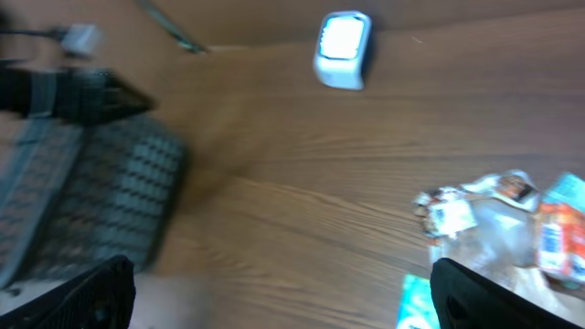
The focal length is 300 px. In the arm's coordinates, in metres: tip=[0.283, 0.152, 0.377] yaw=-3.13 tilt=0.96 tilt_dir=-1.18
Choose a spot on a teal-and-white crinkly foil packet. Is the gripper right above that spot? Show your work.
Teal-and-white crinkly foil packet: pixel (417, 313)
Spot straight below the gripper: (423, 293)
Gap right in the image: about -0.009 m
Gap up in the image: about -0.024 m
Image right, in the arm's axes = (cos(yaw), sin(yaw)) = (cos(-3.13), sin(-3.13)) = (-1.000, -0.012)
Image up, in the arm's axes = (-sin(yaw), cos(yaw)) = (0.012, -1.000)
Move = gap right * image right + gap up * image up = -0.009 * (-1.000, -0.012) + (-0.024) * (0.012, -1.000) = (0.009, 0.024) m
Target = tip + move = (0.283, 0.152) + (0.009, 0.024) = (0.292, 0.176) m
Distance to move = sqrt(0.009^2 + 0.024^2) = 0.026 m
Lined up (within 0.02 m)? 0.026 >= 0.02, so no
